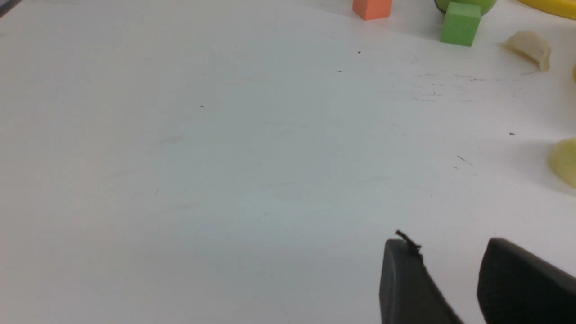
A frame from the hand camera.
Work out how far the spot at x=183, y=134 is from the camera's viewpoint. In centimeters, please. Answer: 33.0 cm.
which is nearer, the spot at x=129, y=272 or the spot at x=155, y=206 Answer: The spot at x=129, y=272.
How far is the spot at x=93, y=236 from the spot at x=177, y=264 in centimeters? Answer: 5.9 cm.
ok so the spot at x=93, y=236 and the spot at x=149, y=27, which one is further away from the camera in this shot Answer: The spot at x=149, y=27.
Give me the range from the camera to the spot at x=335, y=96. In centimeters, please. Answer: 37.9 cm.
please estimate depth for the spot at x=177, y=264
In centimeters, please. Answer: 24.2 cm.
